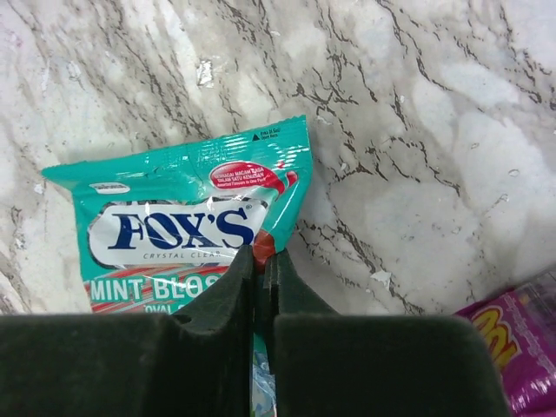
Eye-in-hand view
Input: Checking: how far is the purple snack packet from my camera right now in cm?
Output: Seen from the camera, the purple snack packet lies at a depth of 12.3 centimeters.
